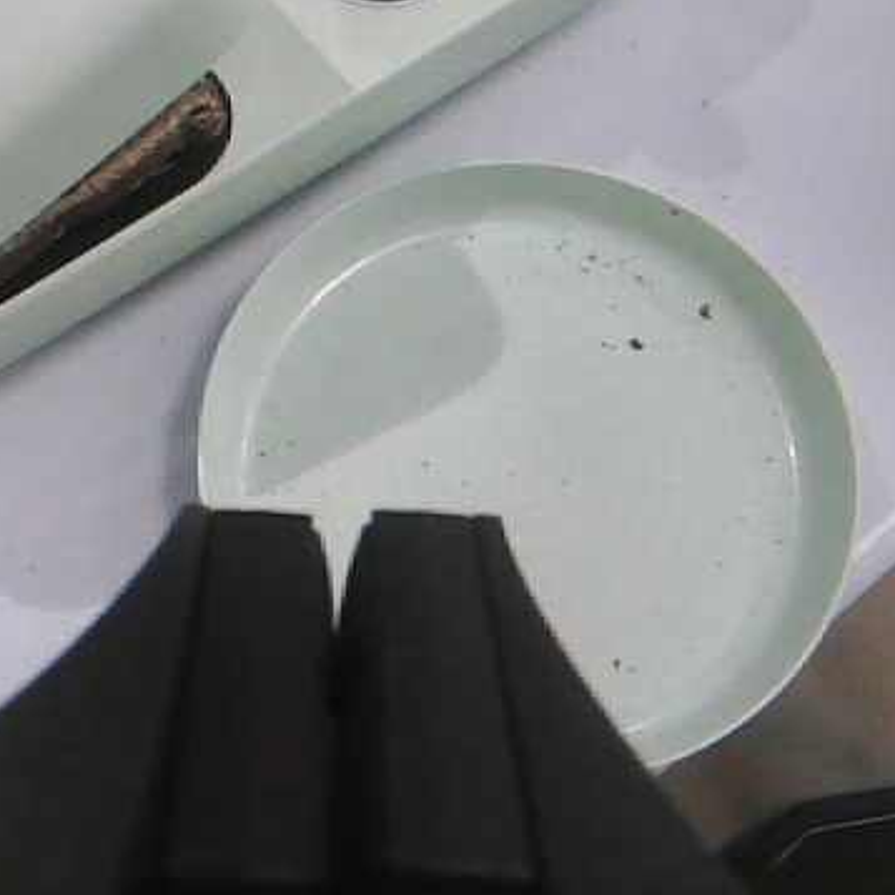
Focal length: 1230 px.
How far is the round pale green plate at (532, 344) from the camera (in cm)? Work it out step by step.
Real size: about 18.3 cm
Edges: (279, 258), (838, 588)
Size in the image = sqrt((838 - 279)^2 + (588 - 258)^2) = 649 px
Depth = focal length * real size / size in the image = 1230 * 18.3 / 649 = 34.7 cm
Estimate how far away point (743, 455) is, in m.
0.362
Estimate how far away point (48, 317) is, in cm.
34.9
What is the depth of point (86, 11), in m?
0.285
